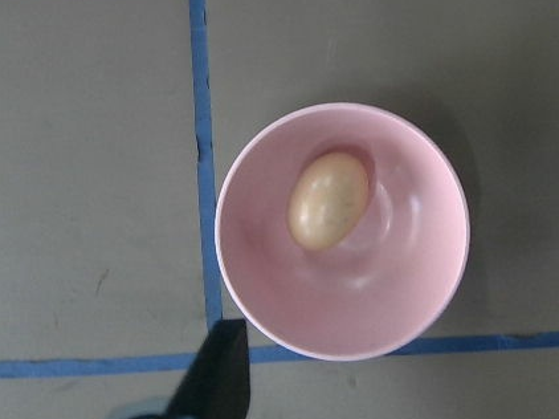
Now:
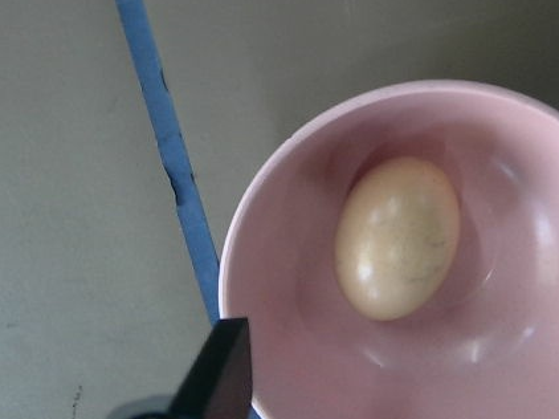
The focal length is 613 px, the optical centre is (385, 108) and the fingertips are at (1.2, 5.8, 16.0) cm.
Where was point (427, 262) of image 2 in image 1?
[340, 213]
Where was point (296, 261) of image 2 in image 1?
[264, 205]
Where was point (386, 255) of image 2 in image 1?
[318, 207]
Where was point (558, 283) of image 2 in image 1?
[417, 249]
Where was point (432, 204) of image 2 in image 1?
[351, 182]
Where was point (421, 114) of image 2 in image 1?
[358, 129]
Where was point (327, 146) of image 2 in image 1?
[297, 135]
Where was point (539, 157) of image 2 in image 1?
[421, 169]
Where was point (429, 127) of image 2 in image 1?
[363, 139]
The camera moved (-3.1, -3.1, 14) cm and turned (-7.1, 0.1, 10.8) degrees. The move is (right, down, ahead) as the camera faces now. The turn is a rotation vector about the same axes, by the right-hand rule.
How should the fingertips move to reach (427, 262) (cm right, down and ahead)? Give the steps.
Match in image 1: (340, 213)
Lens distortion: small
Without the rotation = (340, 213) rotated by (7.1, -0.1, -10.8) degrees = (353, 143)
Disparity in y = 143 − 262 = -119 px
Pixels from centre = 143 − 108 = 35 px
Depth = (focal length × move down − pixels from centre × move ahead) / disparity = (613 × (-3.1) − 35 × 14) / (-119) = (-1900.3 − 490) / (-119) = -2390.3 / (-119) = 20.1 cm
Right of the camera = (x − centre x) × depth / focal length = (427 − 385) × 20.1 / 613 = 1.4 cm
Down from the camera = (y − centre y) × depth / focal length = (262 − 108) × 20.1 / 613 = 5.0 cm
Offset = (right, down, depth) − fingertips = (1.4, 5.0, 20.1) − (1.2, 5.8, 16.0) = (0.2, -0.8, 4.1) cm
Between the fingers? no
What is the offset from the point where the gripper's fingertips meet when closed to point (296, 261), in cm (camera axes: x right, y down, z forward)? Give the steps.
Match in image 1: (264, 205)
Lens distortion: small
Without the rotation = (264, 205) rotated by (7.1, -0.1, -10.8) degrees = (278, 149)
Disparity in y = 149 − 261 = -112 px
Pixels from centre = 149 − 108 = 41 px
Depth = (focal length × move down − pixels from centre × move ahead) / disparity = (613 × (-3.1) − 41 × 14) / (-112) = (-1900.3 − 574) / (-112) = -2474.3 / (-112) = 22.1 cm
Right of the camera = (x − centre x) × depth / focal length = (296 − 385) × 22.1 / 613 = -3.2 cm
Down from the camera = (y − centre y) × depth / focal length = (261 − 108) × 22.1 / 613 = 5.5 cm
Offset = (right, down, depth) − fingertips = (-3.2, 5.5, 22.1) − (1.2, 5.8, 16.0) = (-4.4, -0.3, 6.1) cm
Between the fingers? no
